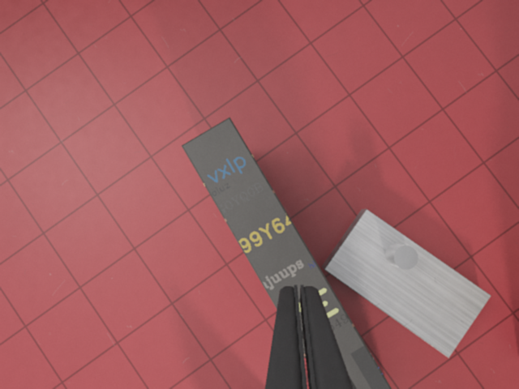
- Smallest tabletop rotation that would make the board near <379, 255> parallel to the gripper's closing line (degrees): 36
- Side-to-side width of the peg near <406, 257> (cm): 1.5
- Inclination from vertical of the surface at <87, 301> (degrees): 90
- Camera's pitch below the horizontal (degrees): 86
